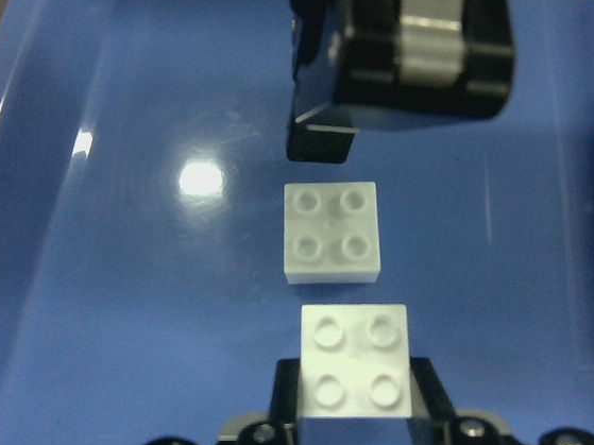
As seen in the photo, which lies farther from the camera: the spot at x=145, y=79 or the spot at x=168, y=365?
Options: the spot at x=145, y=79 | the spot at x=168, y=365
the spot at x=145, y=79
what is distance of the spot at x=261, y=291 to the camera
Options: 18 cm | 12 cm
18 cm
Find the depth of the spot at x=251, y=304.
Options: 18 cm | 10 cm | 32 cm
18 cm
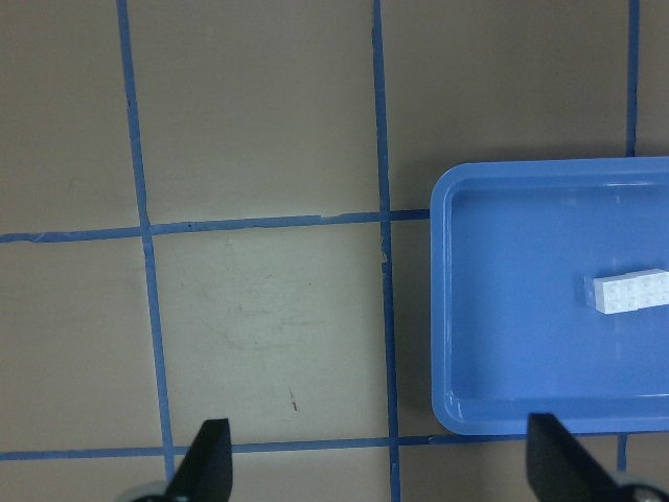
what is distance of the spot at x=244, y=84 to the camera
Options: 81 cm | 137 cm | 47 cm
47 cm
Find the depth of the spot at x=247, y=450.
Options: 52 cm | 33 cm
52 cm
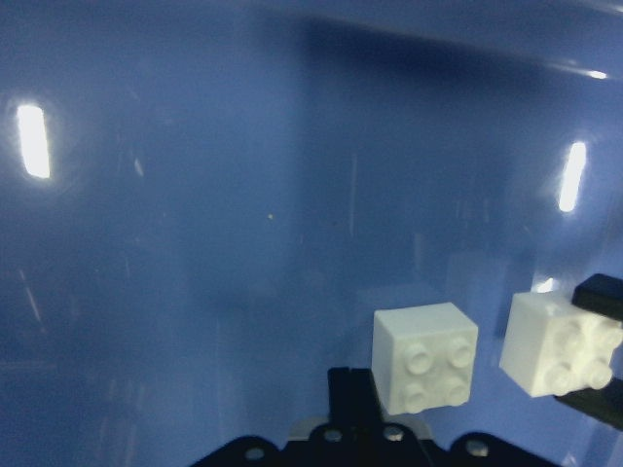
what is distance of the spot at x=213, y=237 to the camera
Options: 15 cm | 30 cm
15 cm
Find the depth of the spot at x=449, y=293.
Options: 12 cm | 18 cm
18 cm
